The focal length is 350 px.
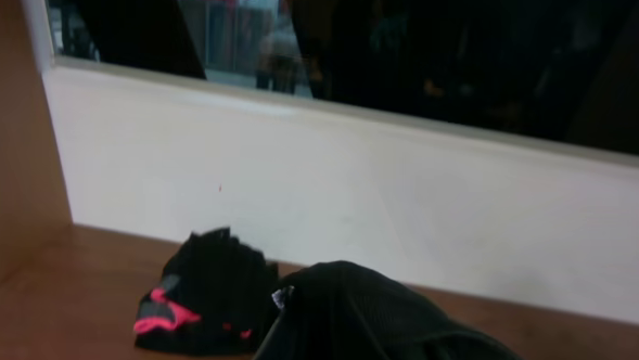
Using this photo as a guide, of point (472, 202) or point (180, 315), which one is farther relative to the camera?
point (472, 202)

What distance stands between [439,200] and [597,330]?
19.32 inches

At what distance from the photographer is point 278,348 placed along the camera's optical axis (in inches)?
2.41

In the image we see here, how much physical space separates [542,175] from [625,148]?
19.7 centimetres

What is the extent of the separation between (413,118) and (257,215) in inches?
15.18

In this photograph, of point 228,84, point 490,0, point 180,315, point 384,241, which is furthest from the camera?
point 384,241

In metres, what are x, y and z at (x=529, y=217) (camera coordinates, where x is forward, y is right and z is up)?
(0.728, 0.431, -0.077)

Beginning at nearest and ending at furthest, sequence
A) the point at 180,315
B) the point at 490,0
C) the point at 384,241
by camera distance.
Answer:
the point at 180,315
the point at 490,0
the point at 384,241

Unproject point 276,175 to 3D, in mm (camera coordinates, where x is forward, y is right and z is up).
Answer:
(724, -90, 10)

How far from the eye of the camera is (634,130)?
701 mm

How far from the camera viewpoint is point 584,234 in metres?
0.738

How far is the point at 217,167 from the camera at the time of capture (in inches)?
28.54

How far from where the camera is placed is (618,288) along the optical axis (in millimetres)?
796

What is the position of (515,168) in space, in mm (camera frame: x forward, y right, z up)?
(682, 377, 22)

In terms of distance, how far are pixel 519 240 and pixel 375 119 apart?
16.04 inches

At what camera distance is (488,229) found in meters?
0.747

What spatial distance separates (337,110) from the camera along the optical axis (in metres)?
0.687

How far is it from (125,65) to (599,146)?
0.970m

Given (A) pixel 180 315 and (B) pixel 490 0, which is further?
(B) pixel 490 0

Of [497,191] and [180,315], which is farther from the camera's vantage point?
[497,191]

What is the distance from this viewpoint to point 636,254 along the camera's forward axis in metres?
0.752

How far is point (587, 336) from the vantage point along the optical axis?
0.781 m

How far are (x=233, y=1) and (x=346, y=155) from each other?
349mm
